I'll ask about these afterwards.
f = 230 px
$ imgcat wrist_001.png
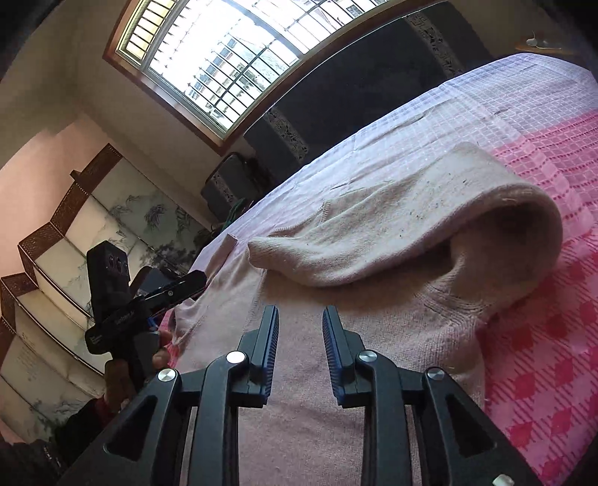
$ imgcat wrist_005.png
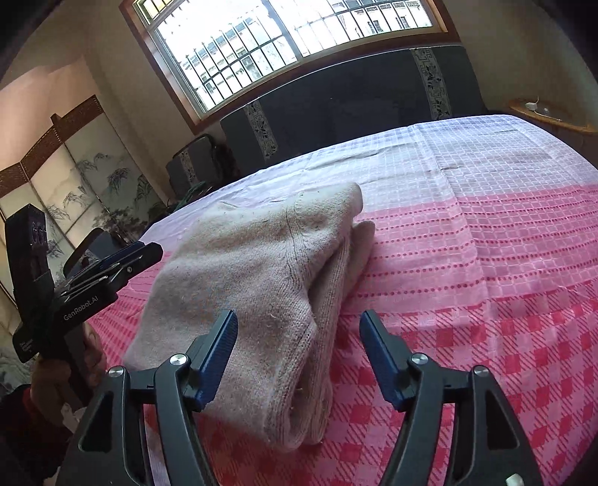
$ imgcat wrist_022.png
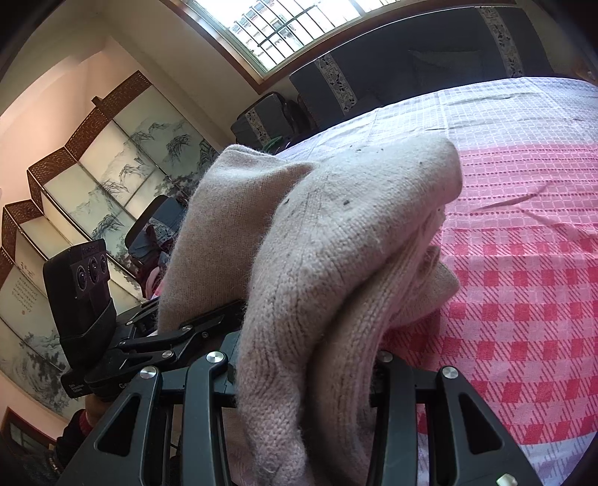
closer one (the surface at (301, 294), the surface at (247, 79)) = surface at (301, 294)
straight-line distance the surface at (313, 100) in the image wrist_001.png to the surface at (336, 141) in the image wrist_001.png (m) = 0.271
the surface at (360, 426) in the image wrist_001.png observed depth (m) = 0.106
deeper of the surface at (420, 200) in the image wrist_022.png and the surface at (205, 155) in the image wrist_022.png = surface at (205, 155) in the image wrist_022.png
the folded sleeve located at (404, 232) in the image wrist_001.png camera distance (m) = 0.167
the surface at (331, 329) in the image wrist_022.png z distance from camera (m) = 0.067
